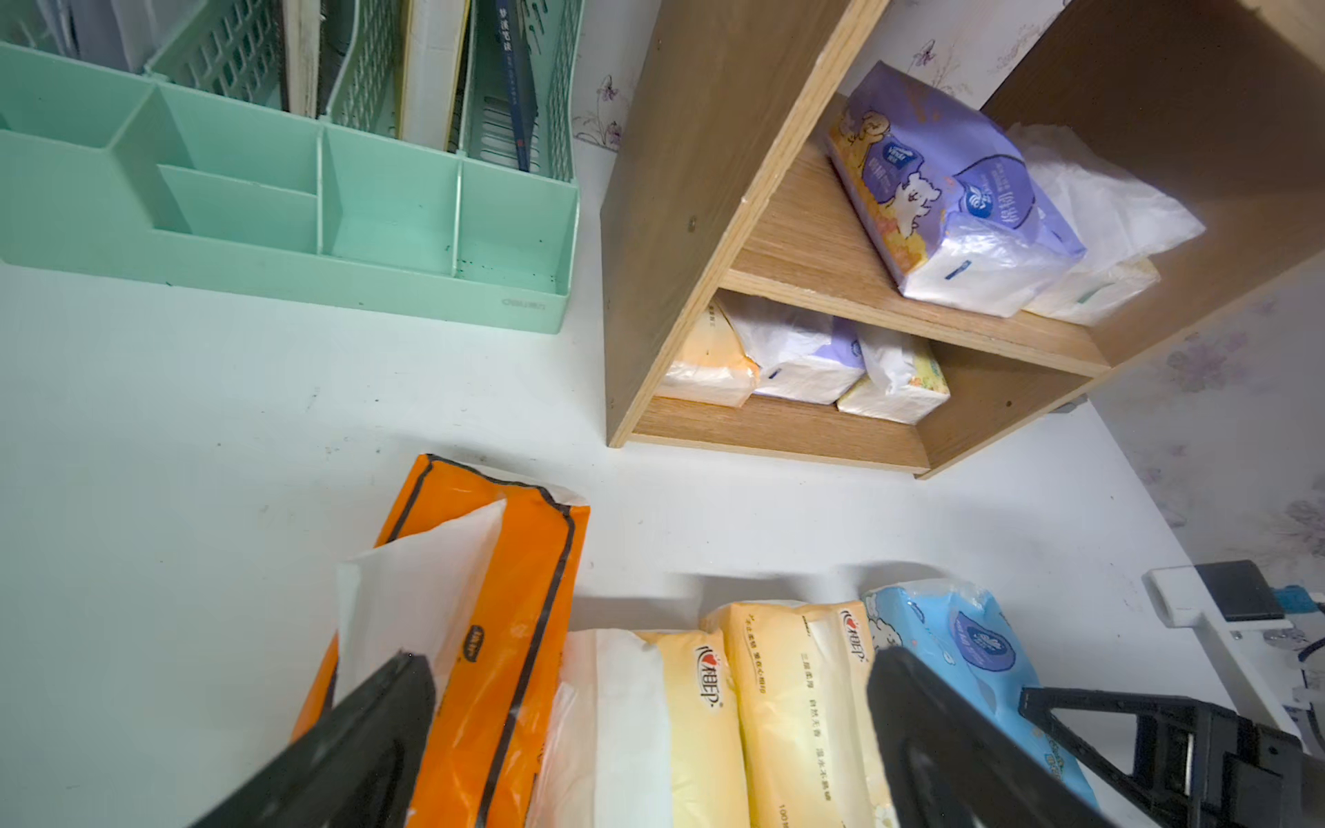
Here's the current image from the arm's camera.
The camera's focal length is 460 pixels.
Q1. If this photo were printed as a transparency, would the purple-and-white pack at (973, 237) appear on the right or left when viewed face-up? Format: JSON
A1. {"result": "right"}

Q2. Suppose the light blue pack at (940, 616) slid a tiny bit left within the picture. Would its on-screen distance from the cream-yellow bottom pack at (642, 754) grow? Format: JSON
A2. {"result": "no"}

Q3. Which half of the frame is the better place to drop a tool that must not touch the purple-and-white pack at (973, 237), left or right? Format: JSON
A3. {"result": "left"}

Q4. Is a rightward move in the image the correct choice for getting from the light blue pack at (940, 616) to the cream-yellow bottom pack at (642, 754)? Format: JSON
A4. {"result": "no"}

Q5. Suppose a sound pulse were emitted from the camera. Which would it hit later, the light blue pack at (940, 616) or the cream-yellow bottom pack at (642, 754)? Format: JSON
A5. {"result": "the light blue pack"}

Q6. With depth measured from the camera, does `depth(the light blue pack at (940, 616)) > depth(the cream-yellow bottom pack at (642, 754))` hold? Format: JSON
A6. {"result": "yes"}

